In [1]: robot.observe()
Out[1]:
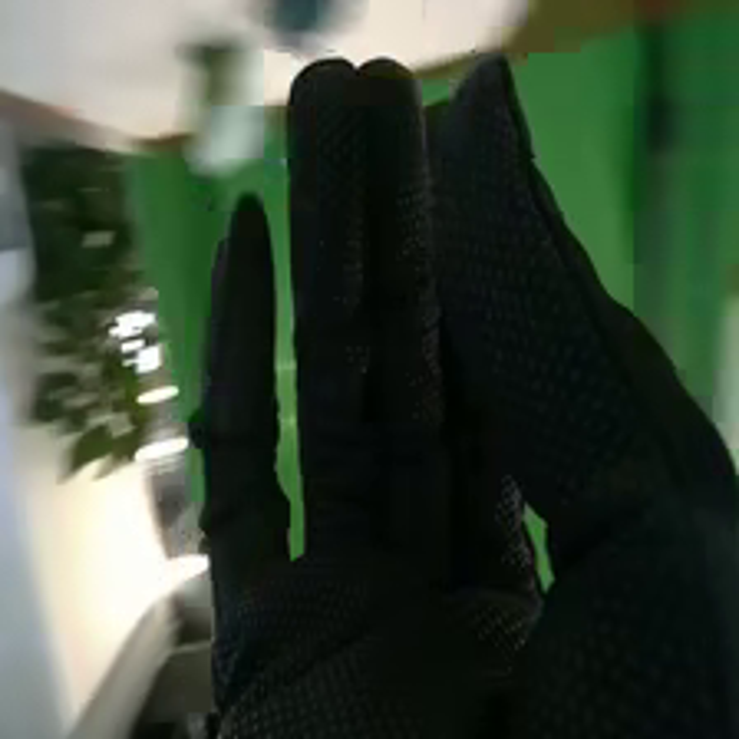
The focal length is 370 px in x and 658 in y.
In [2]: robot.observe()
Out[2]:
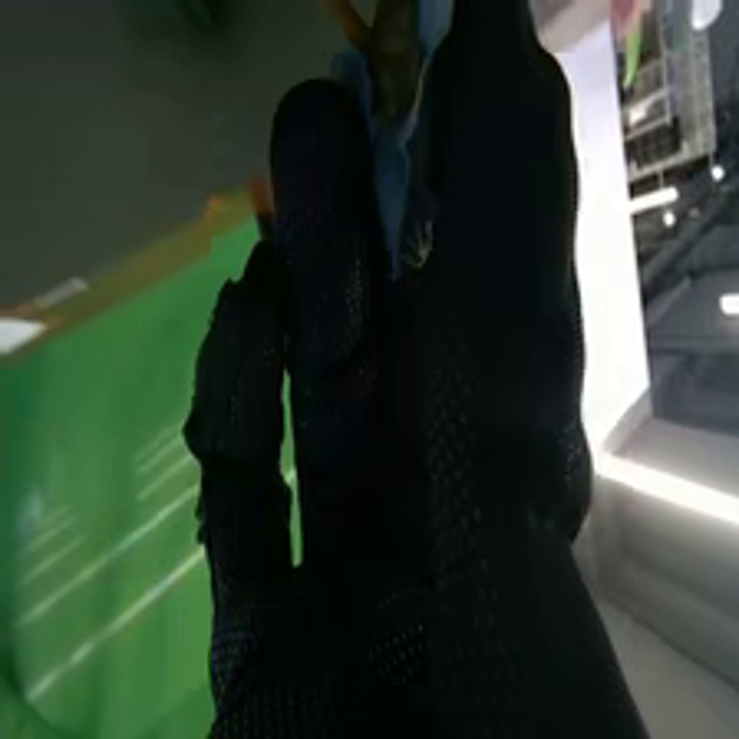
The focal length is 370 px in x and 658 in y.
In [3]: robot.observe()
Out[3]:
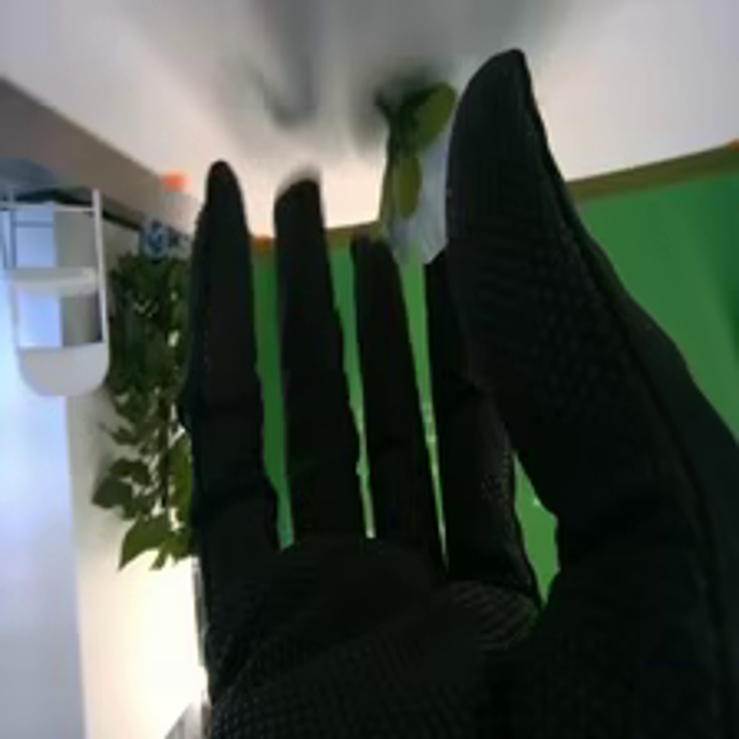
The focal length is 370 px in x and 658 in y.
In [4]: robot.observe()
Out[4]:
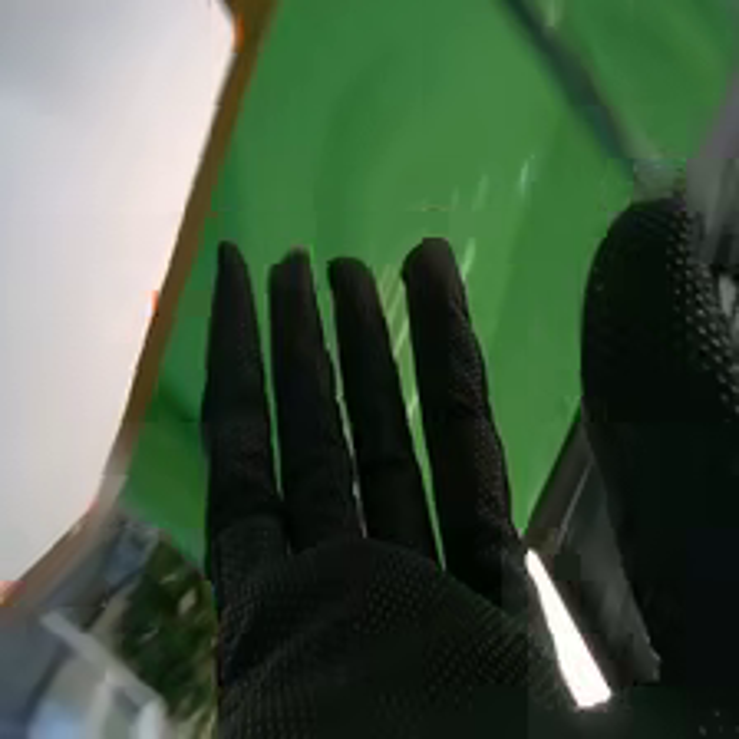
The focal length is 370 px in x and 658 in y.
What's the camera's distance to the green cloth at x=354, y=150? Around 120cm.
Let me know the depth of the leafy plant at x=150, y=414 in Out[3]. Around 242cm.
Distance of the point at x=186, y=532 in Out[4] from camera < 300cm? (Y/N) Y.
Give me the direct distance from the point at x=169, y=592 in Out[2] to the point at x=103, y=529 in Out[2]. Around 22cm.
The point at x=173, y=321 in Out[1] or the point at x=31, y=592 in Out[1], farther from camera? The point at x=31, y=592 in Out[1].
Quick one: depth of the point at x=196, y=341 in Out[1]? Around 125cm.
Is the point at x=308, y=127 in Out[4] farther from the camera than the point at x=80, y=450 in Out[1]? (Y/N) N.
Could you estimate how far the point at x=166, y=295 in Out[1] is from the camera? Around 121cm.
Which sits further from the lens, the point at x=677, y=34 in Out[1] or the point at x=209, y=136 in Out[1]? The point at x=677, y=34 in Out[1].
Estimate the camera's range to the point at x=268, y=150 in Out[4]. Around 117cm.
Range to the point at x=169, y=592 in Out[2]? Around 117cm.
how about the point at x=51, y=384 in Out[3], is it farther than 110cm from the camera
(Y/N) Y.
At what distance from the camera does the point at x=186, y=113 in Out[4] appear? Around 30cm.
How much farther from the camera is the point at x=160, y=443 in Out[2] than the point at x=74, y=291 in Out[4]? 91cm.
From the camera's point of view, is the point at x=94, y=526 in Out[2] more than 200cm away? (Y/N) N.
